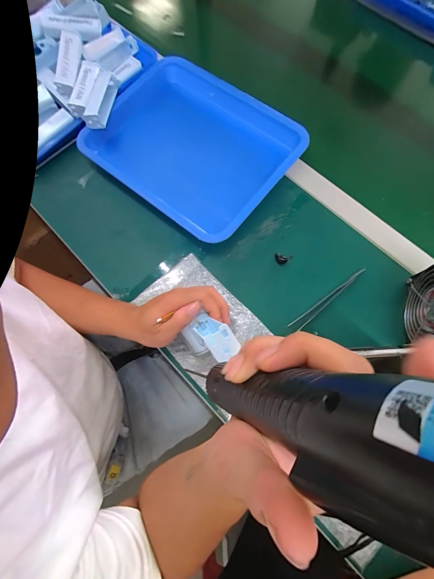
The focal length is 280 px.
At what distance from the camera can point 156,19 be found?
41.11 inches

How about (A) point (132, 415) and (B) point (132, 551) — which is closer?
(B) point (132, 551)

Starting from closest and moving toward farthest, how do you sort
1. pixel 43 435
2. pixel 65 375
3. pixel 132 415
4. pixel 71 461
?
1. pixel 43 435
2. pixel 71 461
3. pixel 65 375
4. pixel 132 415

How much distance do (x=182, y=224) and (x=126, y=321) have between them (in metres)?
0.170

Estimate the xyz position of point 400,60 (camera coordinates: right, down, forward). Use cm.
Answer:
(45.4, -56.8, 69.3)

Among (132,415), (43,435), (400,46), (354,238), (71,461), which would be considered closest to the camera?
(43,435)

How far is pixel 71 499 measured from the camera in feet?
0.803

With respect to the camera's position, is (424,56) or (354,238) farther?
(424,56)

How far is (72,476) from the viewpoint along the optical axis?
0.263 m

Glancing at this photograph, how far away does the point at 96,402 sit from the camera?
38.0 centimetres

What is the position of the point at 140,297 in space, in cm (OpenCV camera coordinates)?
(-11.9, 1.2, 43.5)

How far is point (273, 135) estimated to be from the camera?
19.79 inches

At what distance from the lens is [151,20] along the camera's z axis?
3.394 ft

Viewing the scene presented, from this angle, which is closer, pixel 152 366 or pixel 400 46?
pixel 152 366

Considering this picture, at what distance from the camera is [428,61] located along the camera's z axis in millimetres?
622

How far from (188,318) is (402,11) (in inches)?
31.09

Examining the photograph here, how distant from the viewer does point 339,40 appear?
80.2cm

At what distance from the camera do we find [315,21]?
2.588 ft

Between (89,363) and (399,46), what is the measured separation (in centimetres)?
94.6

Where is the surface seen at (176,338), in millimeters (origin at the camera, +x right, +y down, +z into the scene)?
(-59, 71, 407)

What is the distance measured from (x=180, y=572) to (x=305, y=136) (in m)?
0.576

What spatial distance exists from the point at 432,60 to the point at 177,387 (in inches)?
34.98

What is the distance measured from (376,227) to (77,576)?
528mm
